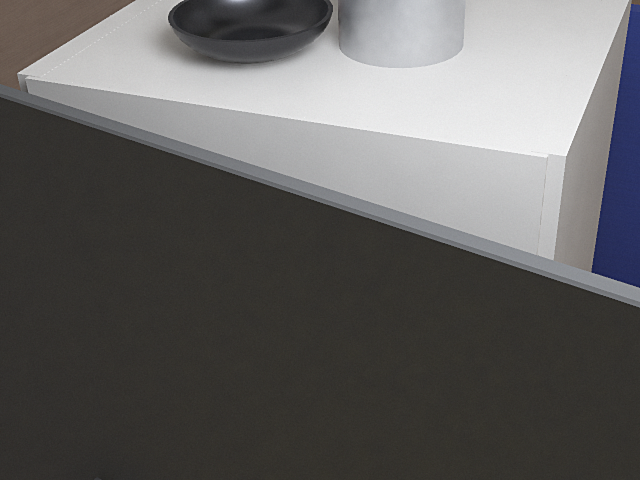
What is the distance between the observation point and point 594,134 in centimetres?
58.7

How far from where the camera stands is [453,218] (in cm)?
50.5

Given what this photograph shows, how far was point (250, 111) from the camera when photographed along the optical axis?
0.521 metres

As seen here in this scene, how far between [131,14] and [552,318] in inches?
18.53

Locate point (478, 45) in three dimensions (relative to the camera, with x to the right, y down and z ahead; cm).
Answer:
(9.9, -12.1, 58.8)

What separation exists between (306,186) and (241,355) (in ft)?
0.293

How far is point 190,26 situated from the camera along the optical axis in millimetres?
599

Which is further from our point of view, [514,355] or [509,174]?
[509,174]

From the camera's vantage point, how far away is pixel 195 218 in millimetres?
341

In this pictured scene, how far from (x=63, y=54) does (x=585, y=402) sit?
435 millimetres

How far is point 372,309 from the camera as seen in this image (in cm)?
31.0

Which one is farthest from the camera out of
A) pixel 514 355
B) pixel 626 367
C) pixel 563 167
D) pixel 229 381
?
pixel 563 167

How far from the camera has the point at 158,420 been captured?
1.401 feet

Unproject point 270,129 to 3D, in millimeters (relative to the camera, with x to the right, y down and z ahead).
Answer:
(-27, -61, 521)

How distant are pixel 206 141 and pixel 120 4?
379.1cm

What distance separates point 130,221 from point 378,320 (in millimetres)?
113

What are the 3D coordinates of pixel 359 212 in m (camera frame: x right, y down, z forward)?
(0.012, -0.009, 0.293)

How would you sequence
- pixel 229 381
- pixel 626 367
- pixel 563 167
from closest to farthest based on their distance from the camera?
pixel 626 367 < pixel 229 381 < pixel 563 167

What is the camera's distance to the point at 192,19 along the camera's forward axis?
1.983 feet

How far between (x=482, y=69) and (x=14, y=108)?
0.288 metres

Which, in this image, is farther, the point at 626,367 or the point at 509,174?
the point at 509,174

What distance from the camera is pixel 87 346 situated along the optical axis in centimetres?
43.2

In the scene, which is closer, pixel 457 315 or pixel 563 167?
pixel 457 315
